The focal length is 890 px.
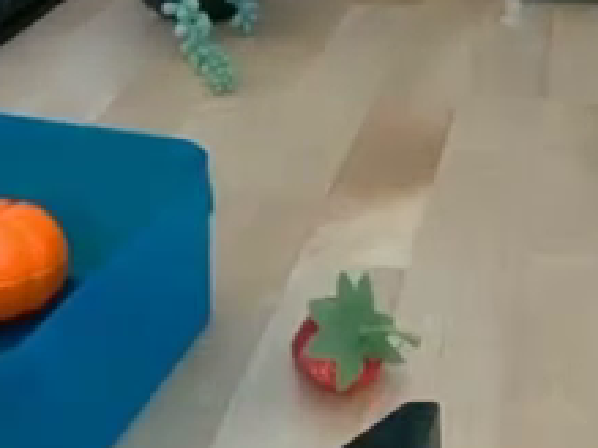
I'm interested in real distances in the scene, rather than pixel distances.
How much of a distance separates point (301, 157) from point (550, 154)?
4.94 inches

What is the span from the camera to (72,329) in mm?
270

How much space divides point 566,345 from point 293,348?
0.100 meters

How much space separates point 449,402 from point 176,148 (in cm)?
13.2

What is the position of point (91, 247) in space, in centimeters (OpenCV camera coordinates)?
(-7.7, 1.0, 36.9)

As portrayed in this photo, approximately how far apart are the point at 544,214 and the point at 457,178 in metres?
0.051

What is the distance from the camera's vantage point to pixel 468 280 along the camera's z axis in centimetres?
35.9

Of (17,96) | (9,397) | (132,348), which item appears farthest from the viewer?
(17,96)

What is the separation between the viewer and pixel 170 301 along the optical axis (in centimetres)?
32.0

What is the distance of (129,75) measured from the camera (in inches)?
21.91

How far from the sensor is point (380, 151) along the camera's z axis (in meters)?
0.456

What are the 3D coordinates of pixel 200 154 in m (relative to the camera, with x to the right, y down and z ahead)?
(-0.032, -0.024, 0.330)

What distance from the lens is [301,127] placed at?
48.5 cm

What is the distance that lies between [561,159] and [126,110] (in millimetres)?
237

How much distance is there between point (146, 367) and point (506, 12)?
1.327 ft

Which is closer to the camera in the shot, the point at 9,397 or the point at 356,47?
the point at 9,397

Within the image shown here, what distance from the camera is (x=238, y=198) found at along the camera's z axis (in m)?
0.430

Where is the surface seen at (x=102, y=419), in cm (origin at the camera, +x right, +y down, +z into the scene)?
(-5.9, 6.2, 29.4)

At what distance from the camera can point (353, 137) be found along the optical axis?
472 mm

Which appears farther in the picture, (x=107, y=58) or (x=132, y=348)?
(x=107, y=58)

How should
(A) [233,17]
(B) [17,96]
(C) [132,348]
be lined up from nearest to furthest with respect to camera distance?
1. (C) [132,348]
2. (B) [17,96]
3. (A) [233,17]

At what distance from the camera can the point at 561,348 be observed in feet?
1.038
